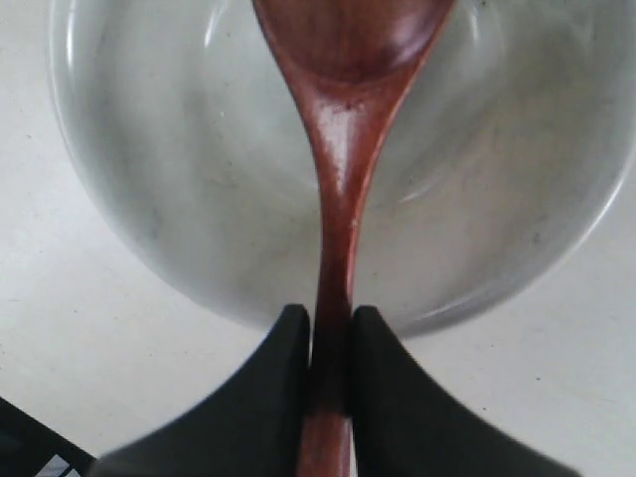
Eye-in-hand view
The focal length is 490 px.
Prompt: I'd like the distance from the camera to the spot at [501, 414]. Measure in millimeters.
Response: 214 mm

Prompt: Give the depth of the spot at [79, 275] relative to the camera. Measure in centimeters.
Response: 20.8 cm

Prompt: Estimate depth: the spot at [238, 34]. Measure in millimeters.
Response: 146 mm

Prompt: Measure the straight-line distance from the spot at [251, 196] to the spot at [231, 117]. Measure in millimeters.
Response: 26 mm

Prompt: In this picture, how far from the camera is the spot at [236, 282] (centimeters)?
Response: 14.3 cm

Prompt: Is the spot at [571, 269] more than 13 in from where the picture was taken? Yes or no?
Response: no

